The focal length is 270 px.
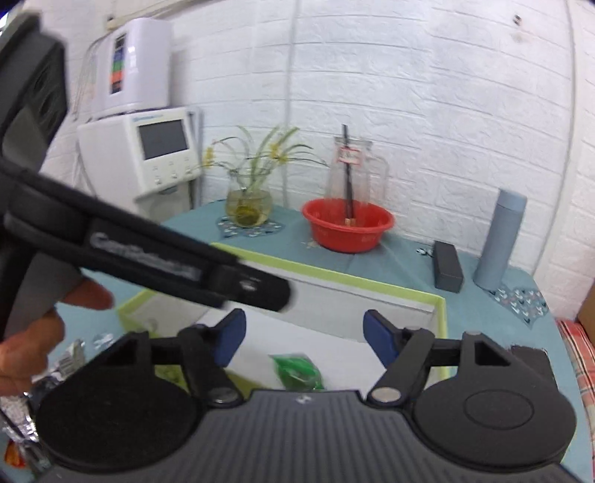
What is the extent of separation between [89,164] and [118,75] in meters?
0.330

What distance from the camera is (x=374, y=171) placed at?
1.669 ft

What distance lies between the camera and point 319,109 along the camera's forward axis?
0.585 metres

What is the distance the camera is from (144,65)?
1.725 feet

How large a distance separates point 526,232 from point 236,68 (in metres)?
0.830

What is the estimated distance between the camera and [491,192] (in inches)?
19.35

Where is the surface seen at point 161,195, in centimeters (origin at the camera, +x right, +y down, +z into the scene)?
(-41.3, -14.6, 70.8)

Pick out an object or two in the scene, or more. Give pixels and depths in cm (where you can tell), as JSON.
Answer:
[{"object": "green packet", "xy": [297, 371]}, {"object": "box", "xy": [335, 275], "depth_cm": 28.6}]

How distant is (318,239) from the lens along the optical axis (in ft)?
1.770

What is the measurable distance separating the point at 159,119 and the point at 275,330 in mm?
645

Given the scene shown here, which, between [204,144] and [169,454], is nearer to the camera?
[169,454]

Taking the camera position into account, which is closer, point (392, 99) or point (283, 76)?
point (392, 99)

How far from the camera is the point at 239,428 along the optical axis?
0.045 m

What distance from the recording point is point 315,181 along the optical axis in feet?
2.170

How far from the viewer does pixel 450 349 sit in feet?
0.269

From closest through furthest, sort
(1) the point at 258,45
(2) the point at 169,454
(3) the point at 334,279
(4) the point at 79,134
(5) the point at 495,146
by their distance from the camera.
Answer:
(2) the point at 169,454 → (3) the point at 334,279 → (5) the point at 495,146 → (1) the point at 258,45 → (4) the point at 79,134

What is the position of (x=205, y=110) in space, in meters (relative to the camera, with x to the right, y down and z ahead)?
(-0.296, -0.400, 0.708)

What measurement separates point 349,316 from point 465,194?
0.418 meters
